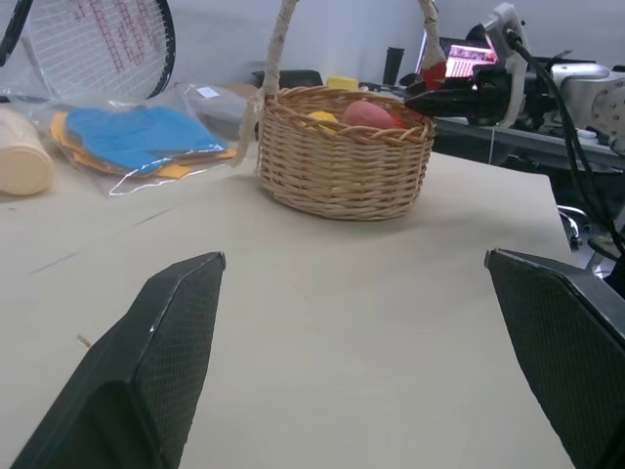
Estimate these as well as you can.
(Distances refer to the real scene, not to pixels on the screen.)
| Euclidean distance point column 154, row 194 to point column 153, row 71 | 450 millimetres |
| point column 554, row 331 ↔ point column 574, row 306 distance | 8 millimetres |
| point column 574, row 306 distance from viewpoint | 68 millimetres |
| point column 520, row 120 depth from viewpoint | 415 millimetres |
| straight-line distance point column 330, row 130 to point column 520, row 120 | 212 millimetres |
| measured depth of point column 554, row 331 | 74 millimetres |
